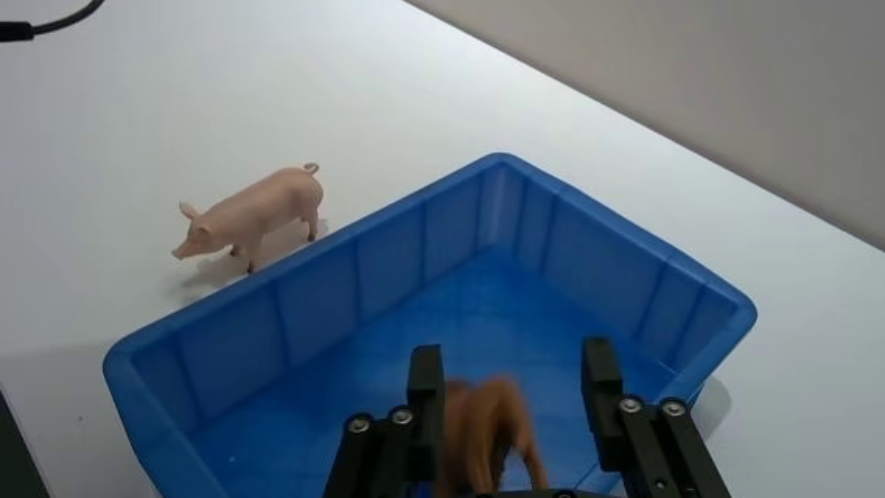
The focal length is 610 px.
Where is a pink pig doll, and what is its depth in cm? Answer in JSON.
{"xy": [249, 212], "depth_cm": 35.8}
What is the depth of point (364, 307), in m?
0.34
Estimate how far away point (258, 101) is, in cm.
53.1
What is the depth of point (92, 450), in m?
0.28
